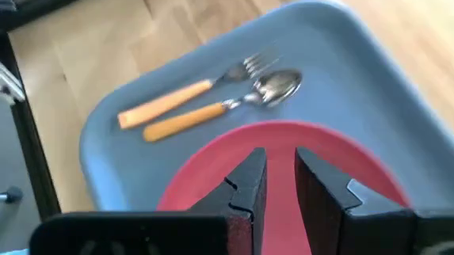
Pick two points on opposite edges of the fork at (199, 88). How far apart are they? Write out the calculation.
Physical size ≈ 20.2 cm
Opposite edges: (120, 124), (275, 55)
Size in pixels = √((275 - 120)² + (124 - 55)²) = 170 px
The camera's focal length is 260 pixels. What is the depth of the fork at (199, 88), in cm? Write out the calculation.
Distance = focal length × physical size / size in pixels = 260 × 20.2 / 170 = 30.9 cm
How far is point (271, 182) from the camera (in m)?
0.28
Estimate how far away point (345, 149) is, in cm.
25.7
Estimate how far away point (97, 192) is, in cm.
27.7
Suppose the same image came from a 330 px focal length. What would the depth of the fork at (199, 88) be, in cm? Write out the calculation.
Distance = focal length × physical size / size in pixels = 330 × 20.2 / 170 = 39.2 cm
